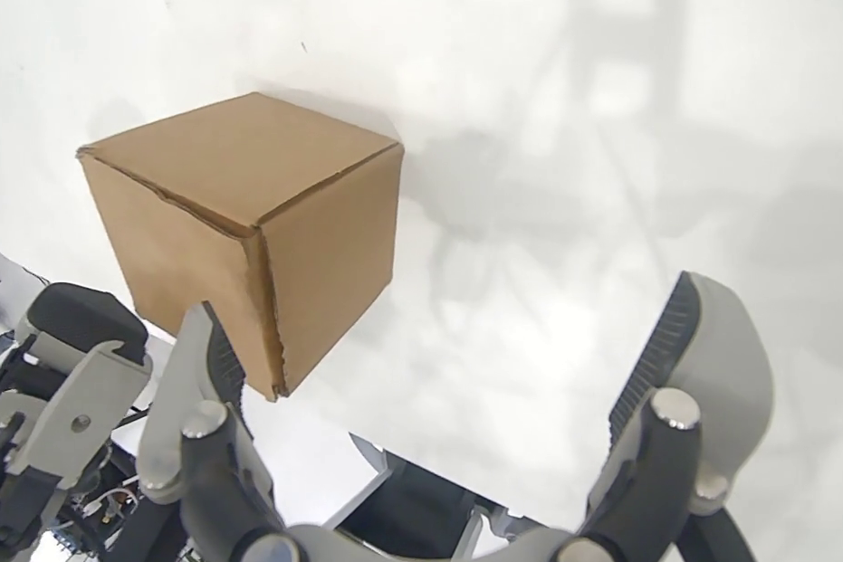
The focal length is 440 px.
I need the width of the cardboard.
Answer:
Best guess: 4.4 inches.
